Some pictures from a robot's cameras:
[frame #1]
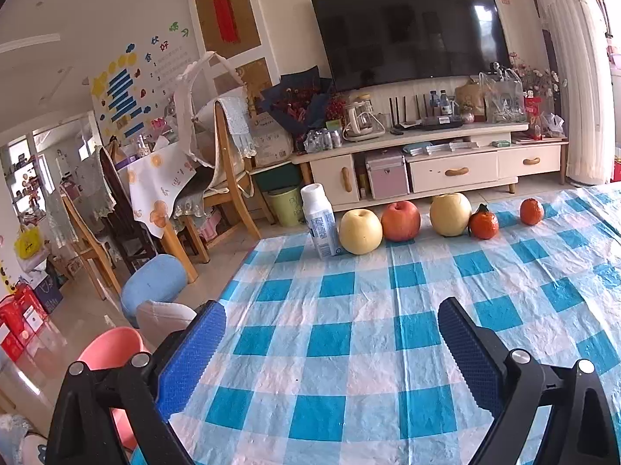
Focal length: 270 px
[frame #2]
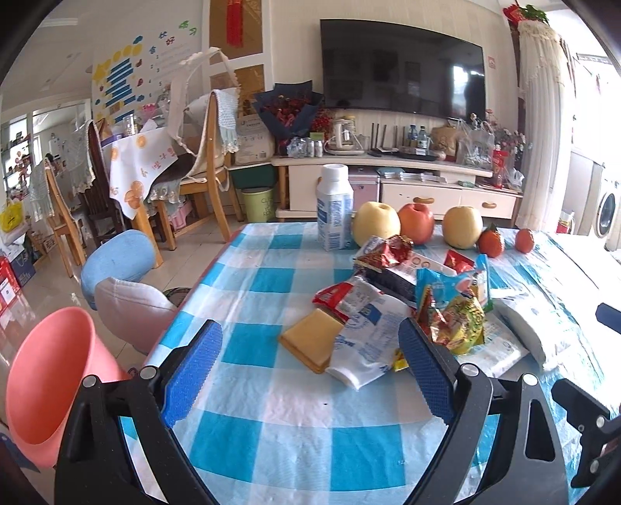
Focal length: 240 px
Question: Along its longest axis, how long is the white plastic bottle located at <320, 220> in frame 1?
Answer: Around 14.0 cm long.

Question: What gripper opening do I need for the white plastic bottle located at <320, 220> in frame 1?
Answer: Probably around 4.8 cm.

